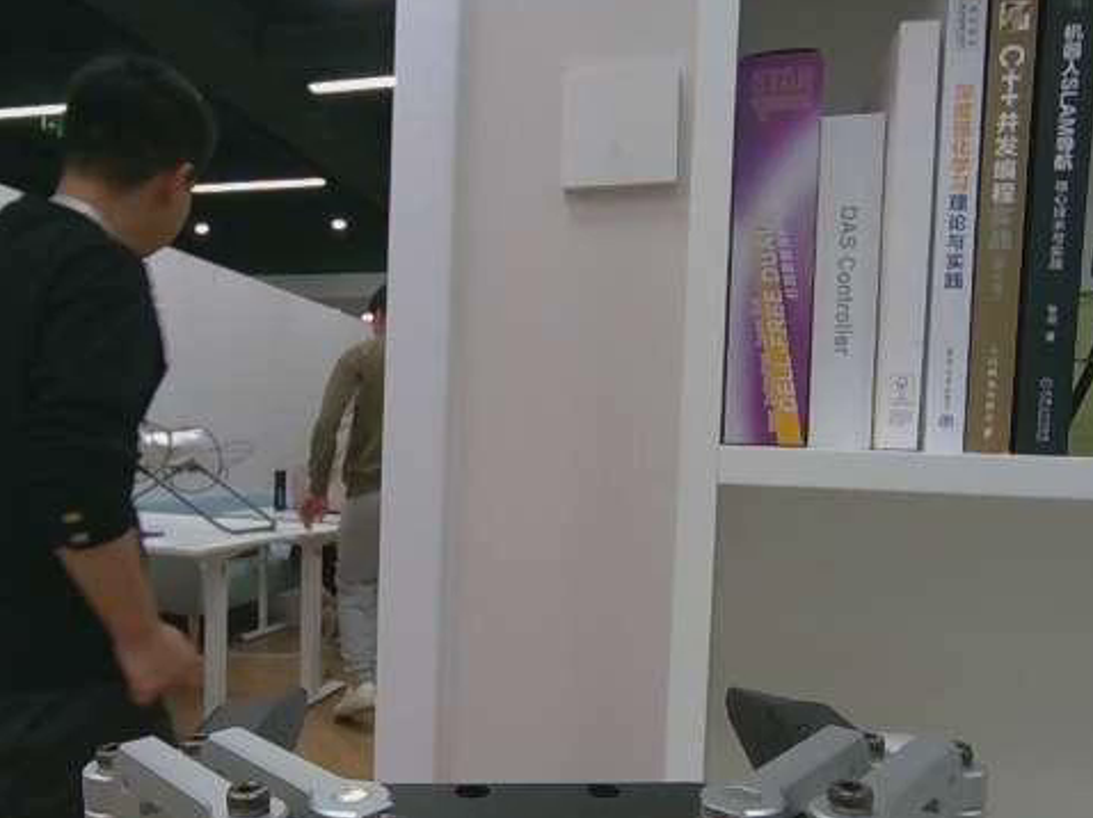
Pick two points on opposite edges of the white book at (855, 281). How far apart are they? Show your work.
Physical size ≈ 3.0 cm
Opposite edges: (816, 280), (877, 283)
Size in pixels = √((877 − 816)² + (283 − 280)²) = 61 px
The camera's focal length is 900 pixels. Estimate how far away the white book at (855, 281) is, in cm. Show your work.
Distance from the camera = focal length × physical size ÷ size in pixels = 900 × 3.0 ÷ 61 = 44.3 cm
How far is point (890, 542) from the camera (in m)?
0.617
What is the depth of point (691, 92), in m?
0.652
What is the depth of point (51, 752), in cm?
118.1
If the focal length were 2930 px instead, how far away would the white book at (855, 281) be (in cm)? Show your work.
Distance from the camera = focal length × physical size ÷ size in pixels = 2930 × 3.0 ÷ 61 = 144.1 cm
